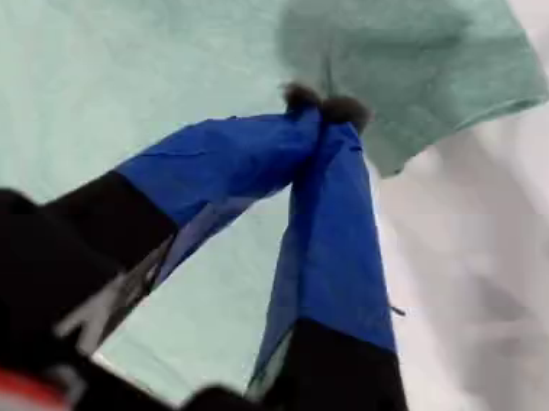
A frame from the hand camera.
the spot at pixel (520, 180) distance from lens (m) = 0.27
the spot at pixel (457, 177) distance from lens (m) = 0.28
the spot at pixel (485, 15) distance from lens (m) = 0.24
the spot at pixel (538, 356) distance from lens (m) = 0.30
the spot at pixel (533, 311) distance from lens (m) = 0.29
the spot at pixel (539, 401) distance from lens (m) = 0.30
